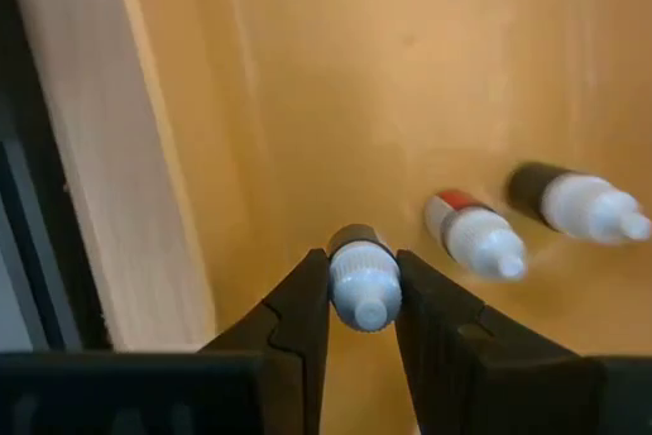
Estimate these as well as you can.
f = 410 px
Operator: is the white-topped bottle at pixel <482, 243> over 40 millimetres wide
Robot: Nope.
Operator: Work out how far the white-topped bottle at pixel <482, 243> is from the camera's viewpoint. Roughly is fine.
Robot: 12 centimetres.
